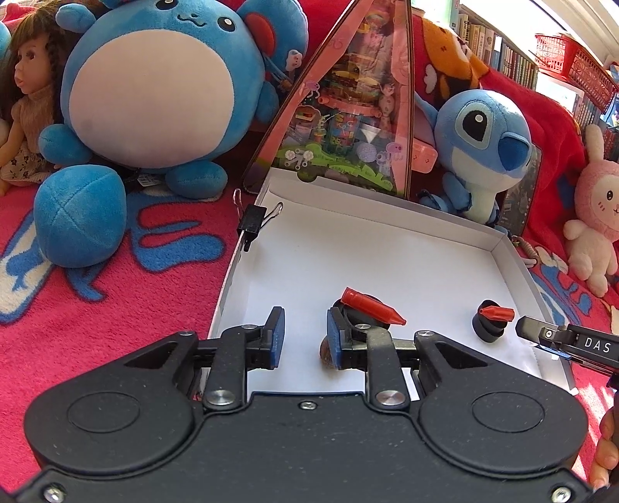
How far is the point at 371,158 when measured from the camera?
282 mm

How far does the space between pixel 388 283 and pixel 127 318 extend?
204 millimetres

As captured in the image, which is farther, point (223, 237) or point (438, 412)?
point (223, 237)

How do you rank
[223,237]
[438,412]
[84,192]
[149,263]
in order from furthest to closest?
1. [223,237]
2. [149,263]
3. [84,192]
4. [438,412]

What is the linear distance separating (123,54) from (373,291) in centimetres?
27.7

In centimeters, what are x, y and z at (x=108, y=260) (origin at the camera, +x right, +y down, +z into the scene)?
(-15.0, 1.3, 18.1)

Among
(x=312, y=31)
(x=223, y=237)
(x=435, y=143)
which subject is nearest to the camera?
(x=223, y=237)

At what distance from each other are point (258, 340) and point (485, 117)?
306mm

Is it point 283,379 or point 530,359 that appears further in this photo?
point 530,359

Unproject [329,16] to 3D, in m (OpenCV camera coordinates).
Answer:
(0.025, -0.260, 0.255)

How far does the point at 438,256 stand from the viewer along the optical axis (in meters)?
0.29

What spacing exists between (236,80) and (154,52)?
2.98 inches

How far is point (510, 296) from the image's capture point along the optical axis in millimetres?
267

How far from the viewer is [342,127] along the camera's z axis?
271 mm

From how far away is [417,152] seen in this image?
0.981 feet

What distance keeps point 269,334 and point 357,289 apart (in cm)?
13.5

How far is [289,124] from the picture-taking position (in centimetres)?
26.7

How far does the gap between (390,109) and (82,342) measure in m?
0.31

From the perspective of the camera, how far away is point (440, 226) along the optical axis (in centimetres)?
30.4

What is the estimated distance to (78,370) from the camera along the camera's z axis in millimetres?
117

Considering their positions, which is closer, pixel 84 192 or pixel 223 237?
pixel 84 192

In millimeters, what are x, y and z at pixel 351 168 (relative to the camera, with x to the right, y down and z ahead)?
(44, -76, 286)

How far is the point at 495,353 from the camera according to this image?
0.21 metres
